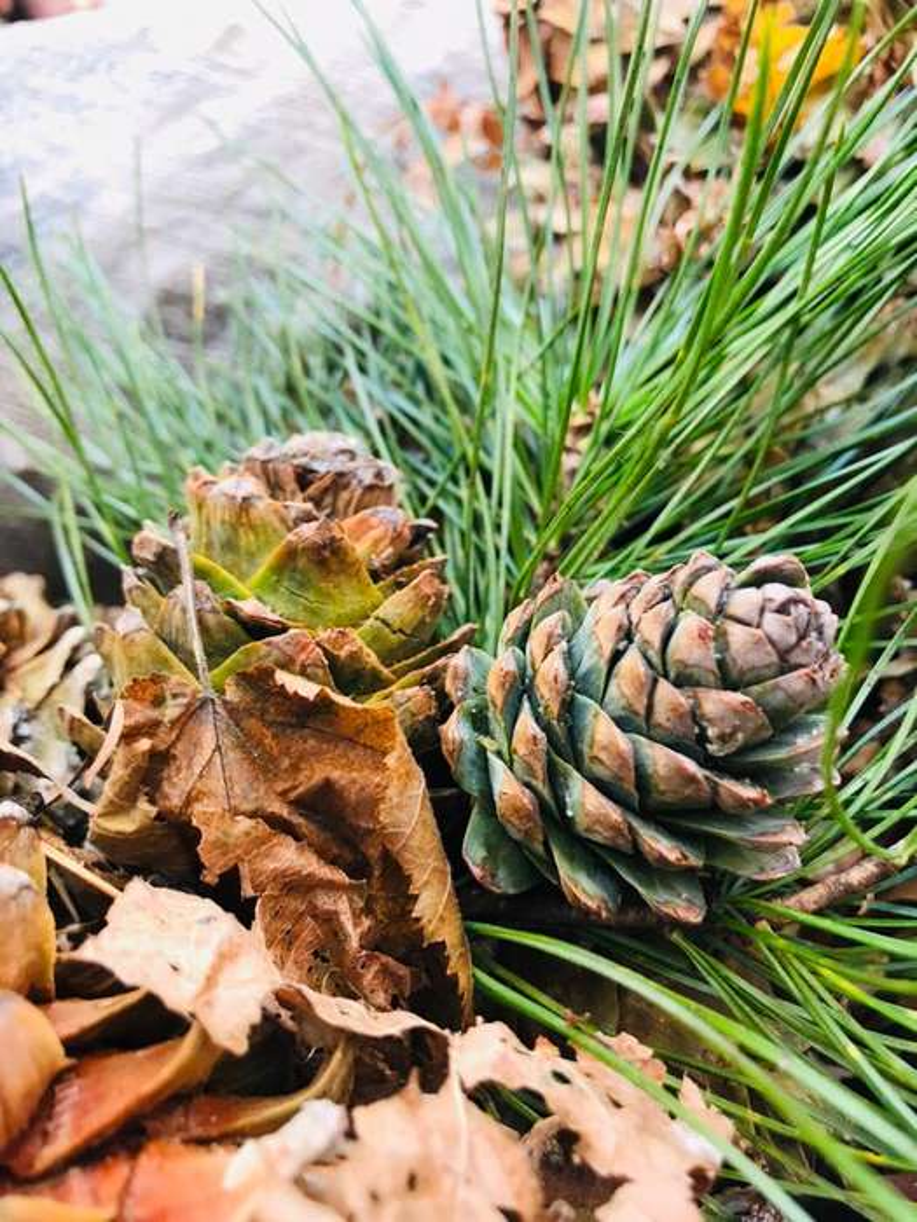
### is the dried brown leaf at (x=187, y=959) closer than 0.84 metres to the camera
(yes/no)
Yes.

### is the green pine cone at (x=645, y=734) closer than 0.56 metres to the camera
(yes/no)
Yes.

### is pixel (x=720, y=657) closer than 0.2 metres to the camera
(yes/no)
No.

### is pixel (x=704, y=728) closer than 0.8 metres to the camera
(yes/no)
Yes.

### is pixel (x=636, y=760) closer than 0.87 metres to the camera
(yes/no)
Yes.

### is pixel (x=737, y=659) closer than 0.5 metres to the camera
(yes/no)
Yes.

